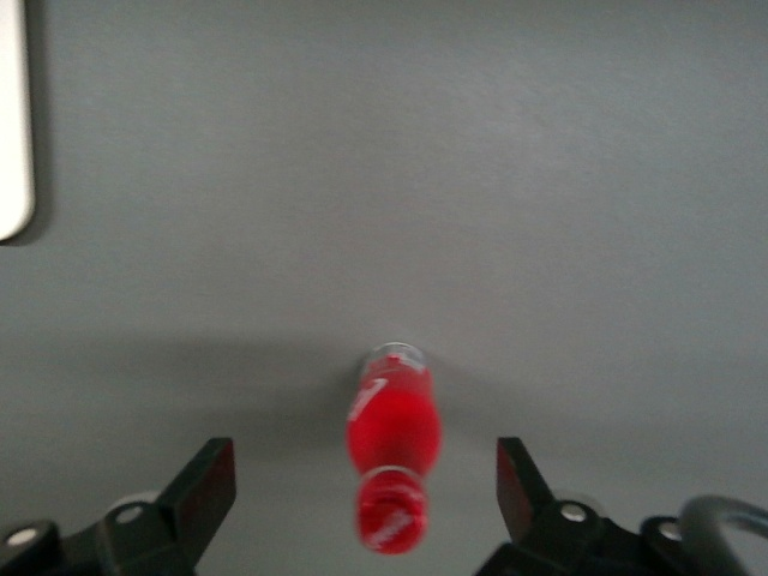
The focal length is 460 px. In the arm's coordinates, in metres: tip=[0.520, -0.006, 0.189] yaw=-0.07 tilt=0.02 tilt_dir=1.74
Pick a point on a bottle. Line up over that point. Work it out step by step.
Bottle: at (393, 420)
Spot straight below the gripper: (379, 329)
Offset right in the picture ≈ 0.010 m
Offset up in the picture ≈ -0.019 m
Picture right, in the arm's axes = (cos(yaw), sin(yaw)) = (cos(-0.07), sin(-0.07)) = (0.998, -0.070)
Picture up, in the arm's axes = (-sin(yaw), cos(yaw)) = (0.070, 0.998)
Move = offset right × picture right + offset up × picture up = 0.010 × (0.998, -0.070) + (-0.019) × (0.070, 0.998) = (0.009, -0.020) m
Goal = tip + move = (0.520, -0.006) + (0.009, -0.020) = (0.529, -0.026) m
Distance to move = √(0.009² + (-0.020)²) = 0.022 m
Lined up before moving (within 0.02 m)? 0.022 ≥ 0.02, so no
